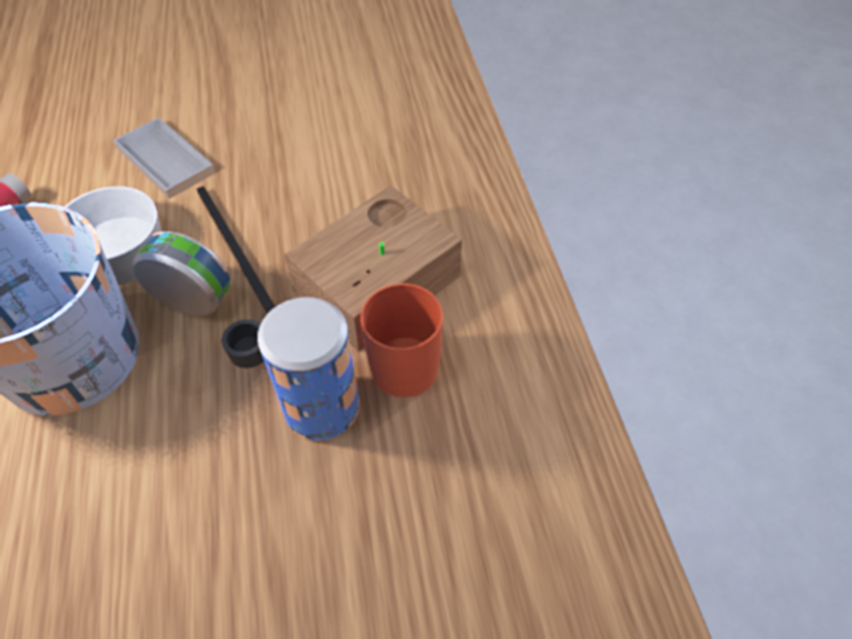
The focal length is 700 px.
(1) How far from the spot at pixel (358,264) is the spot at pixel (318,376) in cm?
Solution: 15.9
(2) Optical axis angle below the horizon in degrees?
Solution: 54
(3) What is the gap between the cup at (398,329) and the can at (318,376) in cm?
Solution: 1.6
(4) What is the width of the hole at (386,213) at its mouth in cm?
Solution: 3.8
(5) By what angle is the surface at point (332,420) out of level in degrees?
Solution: 90
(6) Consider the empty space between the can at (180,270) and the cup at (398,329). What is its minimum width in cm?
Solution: 14.6
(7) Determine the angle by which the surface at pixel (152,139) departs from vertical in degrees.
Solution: 88
